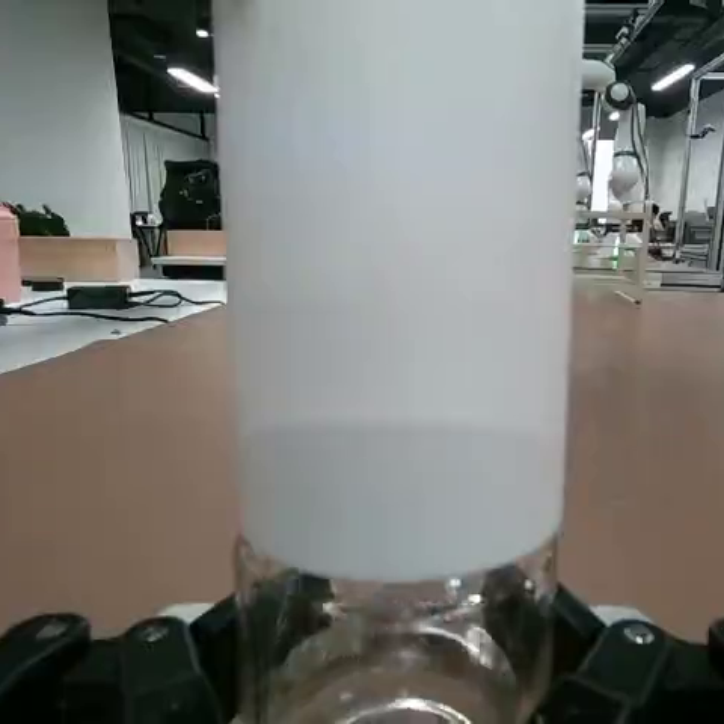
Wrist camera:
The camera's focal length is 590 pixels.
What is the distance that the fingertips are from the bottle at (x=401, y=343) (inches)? 3.6 inches
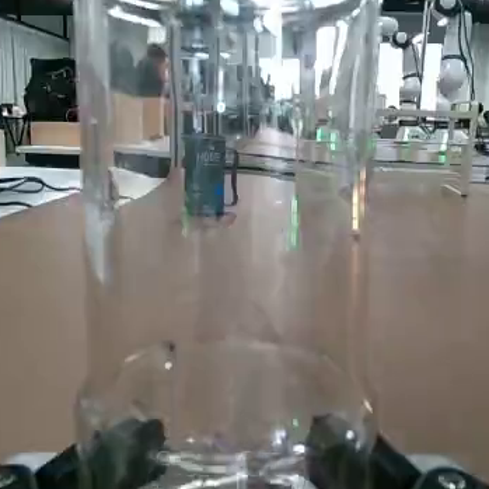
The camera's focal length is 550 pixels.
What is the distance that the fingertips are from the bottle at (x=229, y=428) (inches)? 2.8 inches
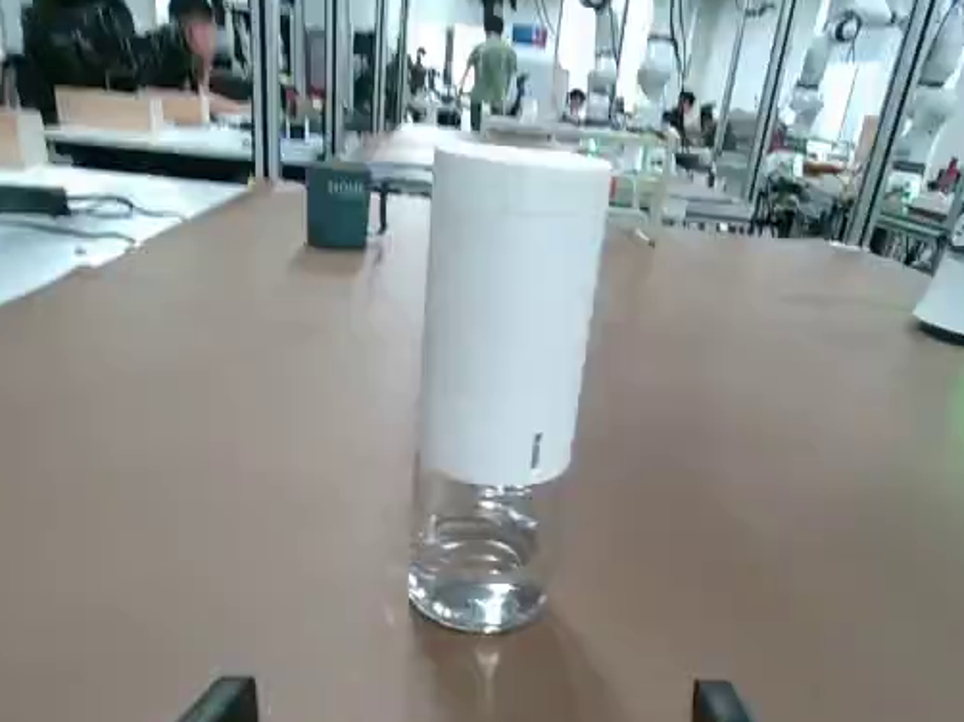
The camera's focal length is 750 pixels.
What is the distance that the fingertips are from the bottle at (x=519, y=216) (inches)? 5.7 inches
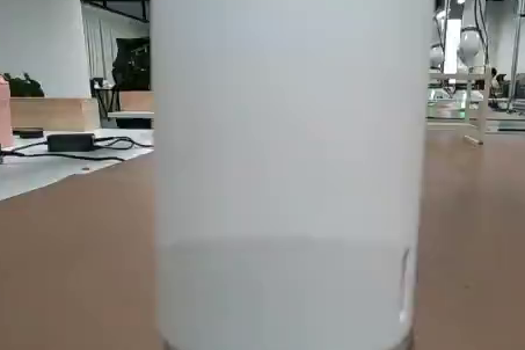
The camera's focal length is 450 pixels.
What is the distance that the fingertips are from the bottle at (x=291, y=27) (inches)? 4.5 inches
